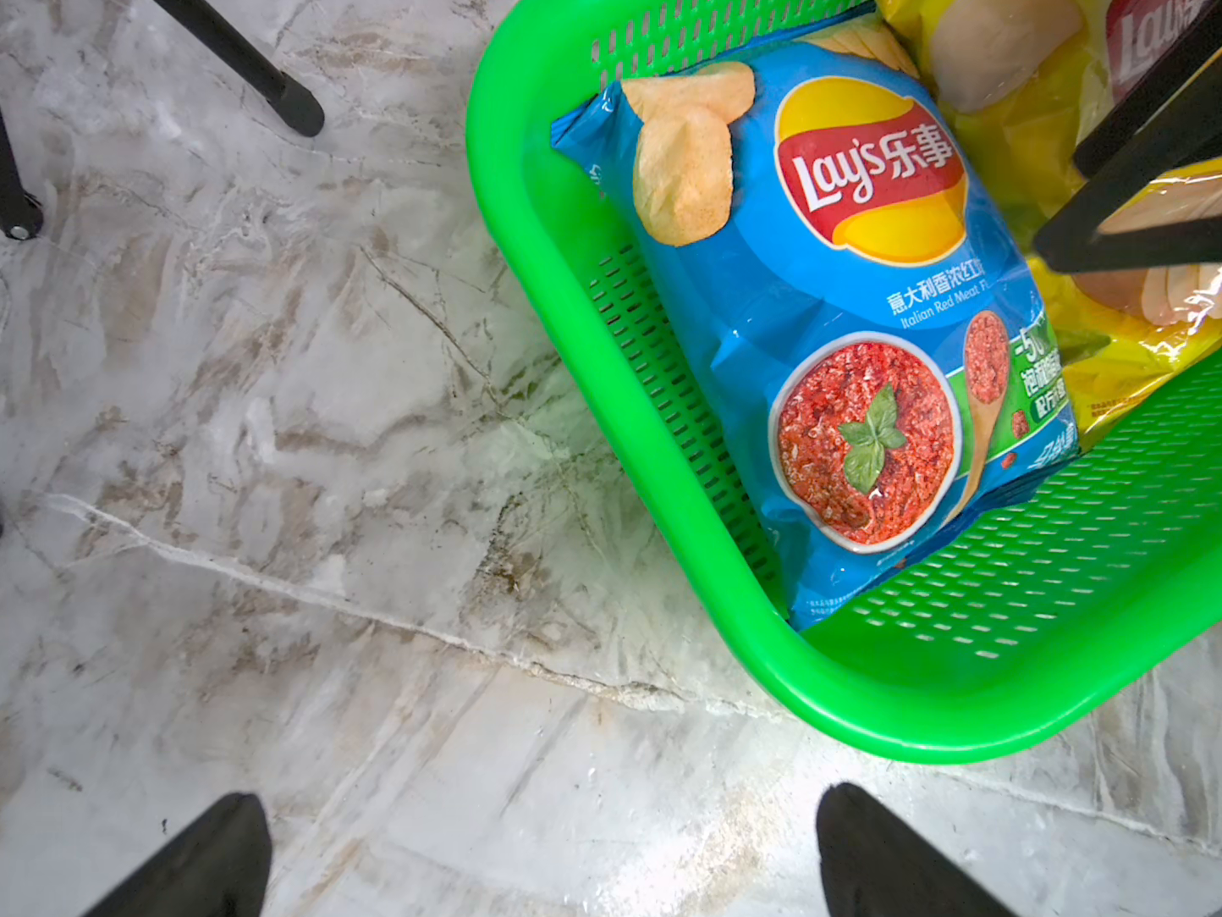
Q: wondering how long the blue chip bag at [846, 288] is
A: I make the blue chip bag at [846, 288] about 0.183 m.
